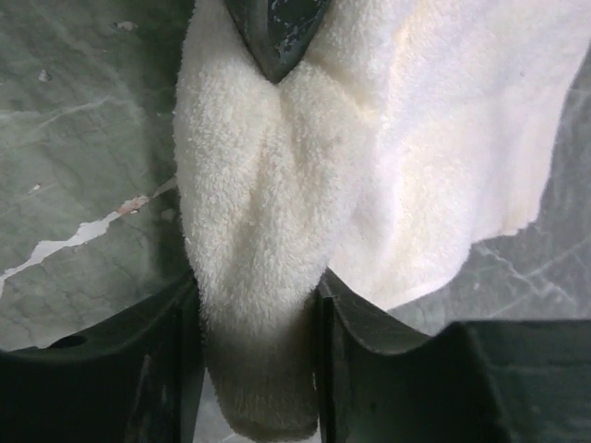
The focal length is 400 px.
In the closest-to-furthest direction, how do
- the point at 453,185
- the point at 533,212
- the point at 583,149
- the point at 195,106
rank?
the point at 195,106
the point at 453,185
the point at 533,212
the point at 583,149

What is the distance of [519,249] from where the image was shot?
28.5 cm

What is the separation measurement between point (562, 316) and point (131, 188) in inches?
15.77

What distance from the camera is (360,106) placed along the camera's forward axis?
0.120 m

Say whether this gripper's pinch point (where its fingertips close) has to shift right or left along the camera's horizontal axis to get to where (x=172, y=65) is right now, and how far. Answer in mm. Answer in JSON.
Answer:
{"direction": "left", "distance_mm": 24}

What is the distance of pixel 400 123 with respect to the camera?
152mm

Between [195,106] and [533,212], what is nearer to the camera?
[195,106]

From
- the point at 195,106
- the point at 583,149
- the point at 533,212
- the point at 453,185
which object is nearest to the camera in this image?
the point at 195,106

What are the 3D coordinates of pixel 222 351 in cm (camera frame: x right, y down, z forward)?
(-2.2, 3.9, 11.9)

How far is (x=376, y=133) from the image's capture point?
0.413ft

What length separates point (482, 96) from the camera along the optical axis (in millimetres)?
172

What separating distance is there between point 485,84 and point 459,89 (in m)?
0.016

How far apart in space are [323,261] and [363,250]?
0.057m

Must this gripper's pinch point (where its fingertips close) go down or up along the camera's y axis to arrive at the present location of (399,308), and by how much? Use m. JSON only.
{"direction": "down", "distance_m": 0.031}

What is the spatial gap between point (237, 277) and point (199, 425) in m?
0.102

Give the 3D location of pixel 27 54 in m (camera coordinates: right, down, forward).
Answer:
(-0.070, -0.043, 0.099)

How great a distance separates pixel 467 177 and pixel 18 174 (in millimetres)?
173

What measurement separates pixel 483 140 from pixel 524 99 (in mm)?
30

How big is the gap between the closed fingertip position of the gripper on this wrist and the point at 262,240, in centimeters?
3.9

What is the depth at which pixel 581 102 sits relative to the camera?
26.2 centimetres

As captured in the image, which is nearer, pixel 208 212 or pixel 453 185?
pixel 208 212

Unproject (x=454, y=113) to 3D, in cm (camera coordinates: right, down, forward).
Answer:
(6.6, -4.5, 16.9)

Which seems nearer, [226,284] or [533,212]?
[226,284]

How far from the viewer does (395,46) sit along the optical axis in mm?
129

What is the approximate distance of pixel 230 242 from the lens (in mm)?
115

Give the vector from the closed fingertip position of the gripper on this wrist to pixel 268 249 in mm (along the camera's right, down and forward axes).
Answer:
(6, -10, -36)

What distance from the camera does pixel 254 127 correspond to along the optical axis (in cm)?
11.2
